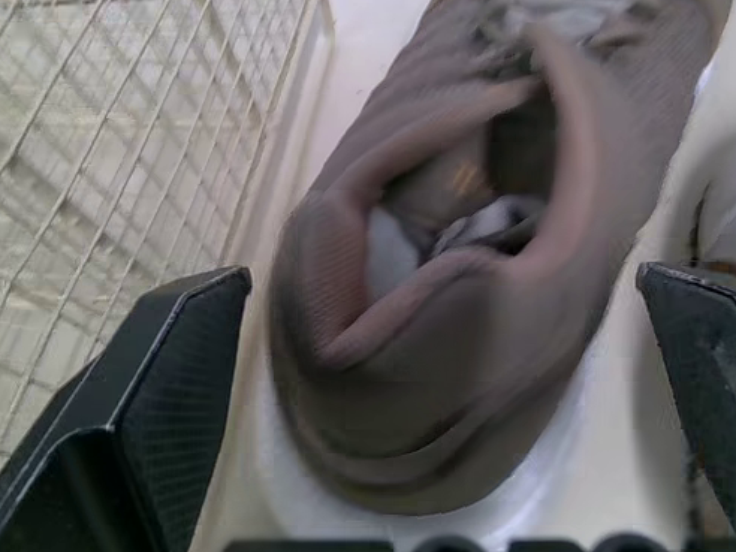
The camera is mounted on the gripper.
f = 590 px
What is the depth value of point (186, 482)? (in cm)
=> 7.6 centimeters
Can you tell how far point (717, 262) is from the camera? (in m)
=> 0.140 meters
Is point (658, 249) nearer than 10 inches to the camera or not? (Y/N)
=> Y
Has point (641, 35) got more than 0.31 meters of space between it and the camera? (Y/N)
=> N
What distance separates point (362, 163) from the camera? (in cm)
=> 10.0 centimeters
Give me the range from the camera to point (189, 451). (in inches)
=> 3.0 inches
